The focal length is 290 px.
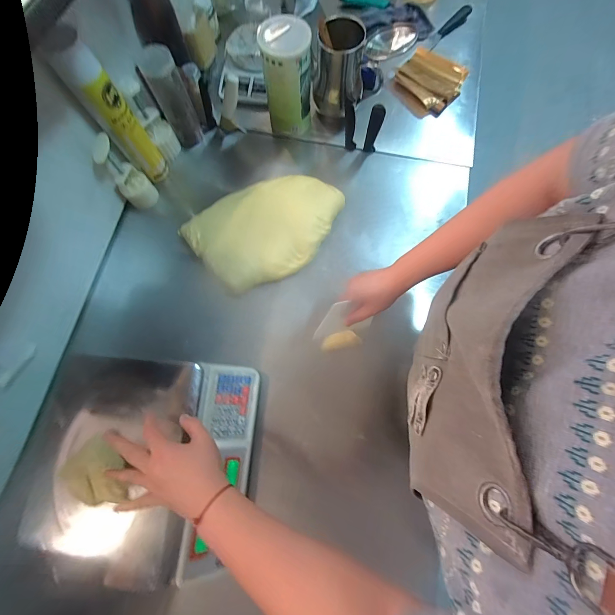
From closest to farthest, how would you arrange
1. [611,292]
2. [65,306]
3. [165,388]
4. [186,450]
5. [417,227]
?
[611,292]
[186,450]
[165,388]
[65,306]
[417,227]

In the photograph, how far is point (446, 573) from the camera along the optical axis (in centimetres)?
22.8

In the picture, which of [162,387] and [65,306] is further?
[65,306]

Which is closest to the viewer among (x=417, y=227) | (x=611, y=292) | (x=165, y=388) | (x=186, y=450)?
(x=611, y=292)

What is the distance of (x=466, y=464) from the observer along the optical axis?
0.221m

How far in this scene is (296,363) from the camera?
631 mm

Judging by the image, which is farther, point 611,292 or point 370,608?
point 370,608

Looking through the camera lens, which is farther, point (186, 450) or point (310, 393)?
point (310, 393)

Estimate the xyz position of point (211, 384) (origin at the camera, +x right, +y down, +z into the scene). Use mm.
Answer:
(-175, 141, 530)

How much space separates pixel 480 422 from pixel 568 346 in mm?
80

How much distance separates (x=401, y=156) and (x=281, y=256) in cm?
40.6

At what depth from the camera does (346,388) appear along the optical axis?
615 mm

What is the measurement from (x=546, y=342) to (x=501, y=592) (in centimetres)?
15.9

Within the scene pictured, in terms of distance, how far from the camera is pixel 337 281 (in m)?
0.652

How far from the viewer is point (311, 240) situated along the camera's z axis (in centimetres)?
64.7

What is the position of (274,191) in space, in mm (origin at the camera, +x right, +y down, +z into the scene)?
(-73, -254, 637)

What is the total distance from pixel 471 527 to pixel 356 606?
0.480 feet

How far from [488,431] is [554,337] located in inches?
3.19

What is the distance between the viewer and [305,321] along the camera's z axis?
0.649m

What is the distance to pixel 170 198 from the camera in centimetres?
75.8

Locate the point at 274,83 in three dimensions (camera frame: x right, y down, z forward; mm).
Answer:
(-68, -468, 609)

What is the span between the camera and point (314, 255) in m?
0.658

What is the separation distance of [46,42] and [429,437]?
694 mm
